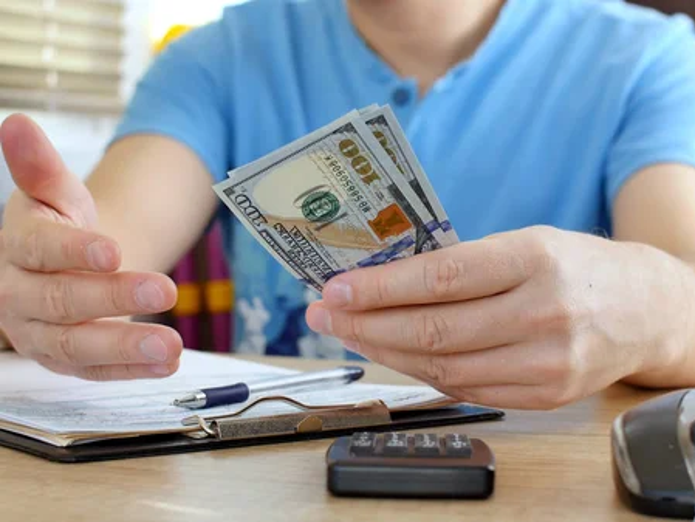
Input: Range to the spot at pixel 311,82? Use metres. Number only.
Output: 1.394
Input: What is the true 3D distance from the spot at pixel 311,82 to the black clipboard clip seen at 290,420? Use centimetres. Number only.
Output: 62.5
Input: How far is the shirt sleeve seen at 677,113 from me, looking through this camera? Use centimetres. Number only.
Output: 127.5
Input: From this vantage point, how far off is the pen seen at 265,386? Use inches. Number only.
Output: 34.9
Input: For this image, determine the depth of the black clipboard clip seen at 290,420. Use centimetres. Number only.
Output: 81.0
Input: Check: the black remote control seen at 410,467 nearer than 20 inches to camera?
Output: no
